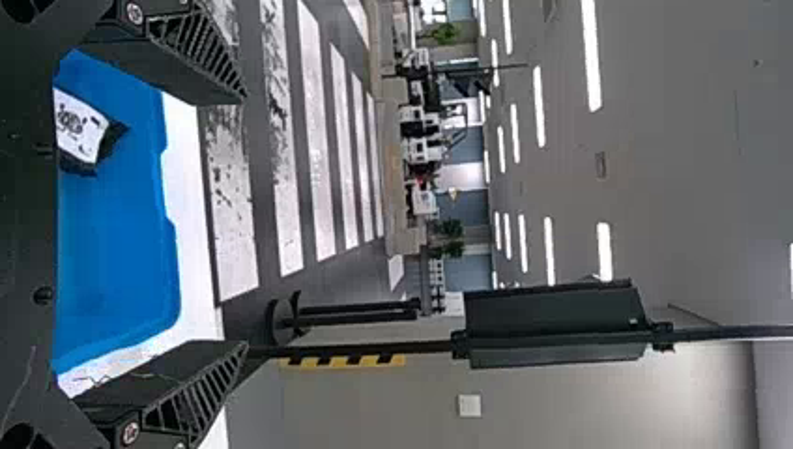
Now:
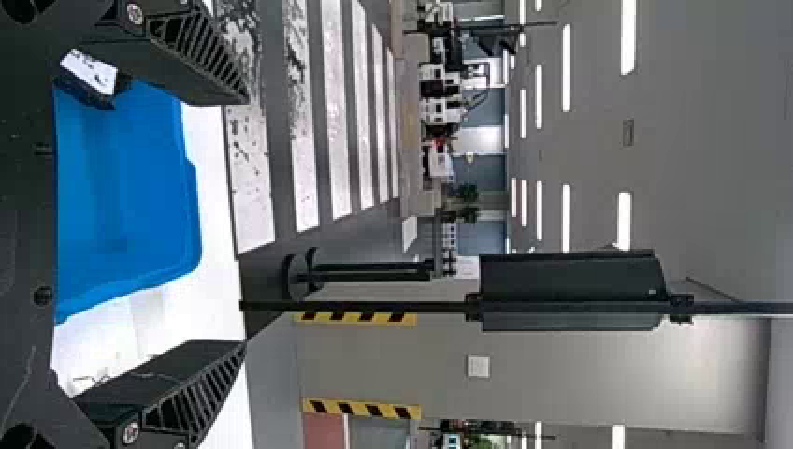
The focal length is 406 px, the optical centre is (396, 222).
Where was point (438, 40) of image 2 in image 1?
[416, 83]
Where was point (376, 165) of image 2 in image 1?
[360, 205]
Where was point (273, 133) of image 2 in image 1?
[256, 179]
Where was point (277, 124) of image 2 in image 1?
[260, 170]
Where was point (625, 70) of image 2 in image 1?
[593, 107]
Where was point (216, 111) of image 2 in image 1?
[195, 168]
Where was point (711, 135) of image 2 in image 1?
[677, 166]
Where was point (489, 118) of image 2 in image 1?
[469, 155]
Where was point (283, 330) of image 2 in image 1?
[268, 378]
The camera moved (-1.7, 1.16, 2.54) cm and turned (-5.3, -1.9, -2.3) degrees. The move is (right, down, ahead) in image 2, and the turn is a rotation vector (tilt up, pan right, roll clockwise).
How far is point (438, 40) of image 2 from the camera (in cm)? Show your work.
Same point in image 1: (416, 83)
Lens distortion: small
With the camera's turn undone = (416, 83) rotated by (5.3, 1.9, 2.3) degrees = (437, 40)
Disparity in x = 437 − 438 = -1 px, too small to triangulate
Depth ≈ 908.9 cm
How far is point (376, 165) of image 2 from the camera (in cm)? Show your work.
Same point in image 1: (360, 205)
Lens distortion: small
With the camera's turn undone = (360, 205) rotated by (5.3, 1.9, 2.3) degrees = (375, 166)
Disparity in x = 375 − 376 = -1 px, too small to triangulate
Depth ≈ 509.4 cm
